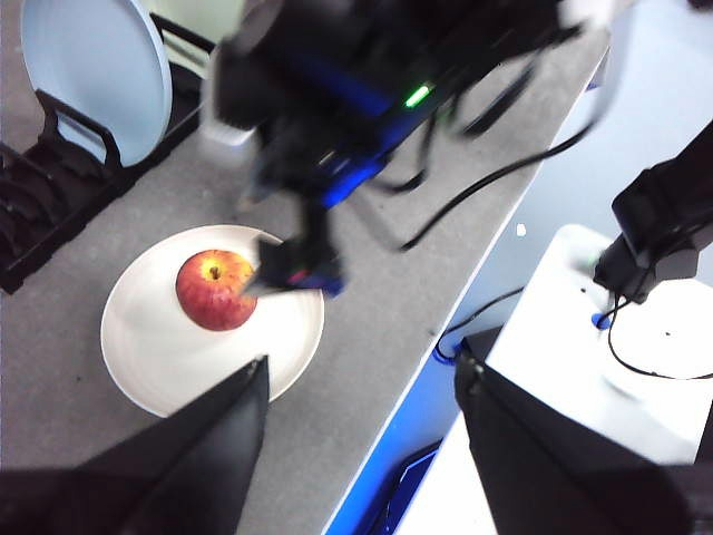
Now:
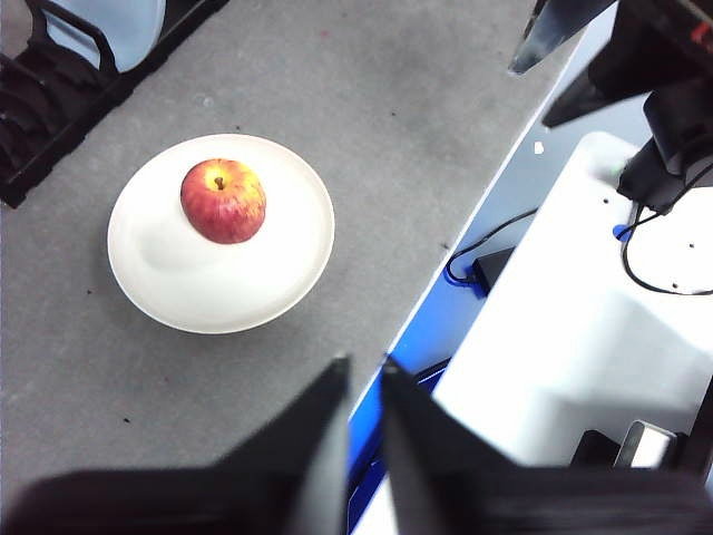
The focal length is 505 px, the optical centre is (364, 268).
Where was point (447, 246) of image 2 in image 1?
[433, 333]
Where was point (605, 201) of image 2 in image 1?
[582, 290]
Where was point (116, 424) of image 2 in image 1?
hidden
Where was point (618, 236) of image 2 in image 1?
[598, 324]
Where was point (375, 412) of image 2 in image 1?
[363, 506]
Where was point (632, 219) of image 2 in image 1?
[610, 306]
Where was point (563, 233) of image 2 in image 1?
[544, 321]
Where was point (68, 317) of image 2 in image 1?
[55, 404]
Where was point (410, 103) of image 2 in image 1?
[397, 196]
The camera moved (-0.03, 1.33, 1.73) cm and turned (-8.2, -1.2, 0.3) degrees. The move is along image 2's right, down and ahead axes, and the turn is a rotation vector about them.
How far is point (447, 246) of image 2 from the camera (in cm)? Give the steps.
In image 1: (433, 333)
Lens distortion: small
With the camera's turn undone = (433, 333) rotated by (8.2, 1.2, -0.3) degrees = (443, 260)
Parallax in y = 260 - 246 = 14 px
Pixels from centre = 260 - 268 = -8 px
Depth = (focal length × move down - pixels from centre × move ahead) / parallax = (505 × 1.33 - (-8) × 1.73) / 14 = (671.65 - (-13.84)) / 14 = 685.49 / 14 = 49.0 cm
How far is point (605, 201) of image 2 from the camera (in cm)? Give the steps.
In image 1: (582, 290)
Lens distortion: small
With the camera's turn undone = (582, 290) rotated by (8.2, 1.2, -0.3) degrees = (596, 216)
Parallax in y = 216 - 201 = 15 px
Pixels from centre = 216 - 268 = -52 px
Depth = (focal length × move down - pixels from centre × move ahead) / parallax = (505 × 1.33 - (-52) × 1.73) / 15 = (671.65 - (-89.96)) / 15 = 761.61 / 15 = 50.8 cm
